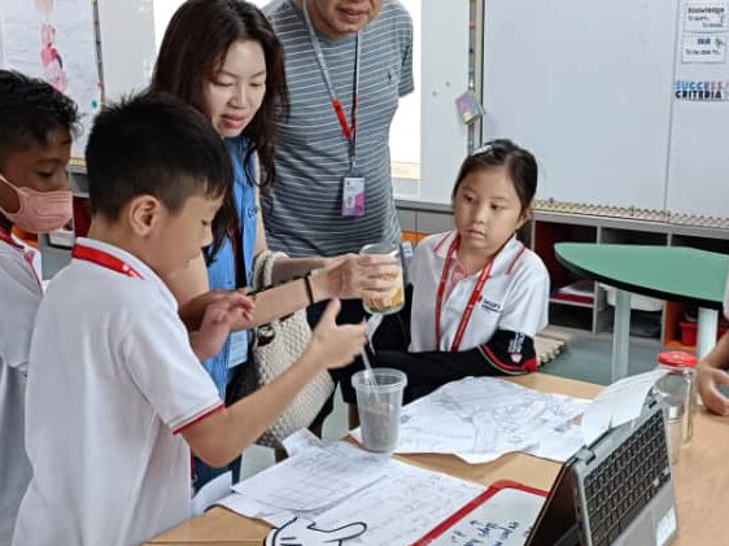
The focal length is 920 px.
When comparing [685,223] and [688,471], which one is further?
[685,223]

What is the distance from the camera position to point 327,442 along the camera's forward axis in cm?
160

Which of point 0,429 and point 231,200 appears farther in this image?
point 231,200

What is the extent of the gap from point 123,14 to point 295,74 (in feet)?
12.8

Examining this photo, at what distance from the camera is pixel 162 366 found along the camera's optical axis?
1.22 m

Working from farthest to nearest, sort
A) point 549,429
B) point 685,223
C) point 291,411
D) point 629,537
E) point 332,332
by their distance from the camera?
point 685,223 → point 291,411 → point 549,429 → point 332,332 → point 629,537

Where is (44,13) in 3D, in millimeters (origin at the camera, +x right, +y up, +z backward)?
(-2063, 1678, -6083)

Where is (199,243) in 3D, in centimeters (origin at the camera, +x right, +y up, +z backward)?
(-24, 4, -135)

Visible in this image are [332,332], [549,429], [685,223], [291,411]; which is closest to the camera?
[332,332]

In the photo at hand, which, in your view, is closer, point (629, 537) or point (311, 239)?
point (629, 537)

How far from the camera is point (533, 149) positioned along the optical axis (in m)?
4.45

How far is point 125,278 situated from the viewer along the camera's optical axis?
4.11 feet

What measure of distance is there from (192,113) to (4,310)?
408 millimetres

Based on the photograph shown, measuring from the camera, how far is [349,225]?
2.28m

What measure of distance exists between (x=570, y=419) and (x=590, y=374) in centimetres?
236

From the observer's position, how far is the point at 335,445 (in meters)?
1.59

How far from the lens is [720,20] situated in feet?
12.6

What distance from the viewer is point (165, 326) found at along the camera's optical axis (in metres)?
1.24

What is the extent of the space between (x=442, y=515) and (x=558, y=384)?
63 cm

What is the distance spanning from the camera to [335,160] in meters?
2.21

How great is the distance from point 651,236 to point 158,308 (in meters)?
3.57

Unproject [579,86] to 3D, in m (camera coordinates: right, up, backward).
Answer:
(1.00, 0.87, -4.24)

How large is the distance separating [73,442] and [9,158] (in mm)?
501
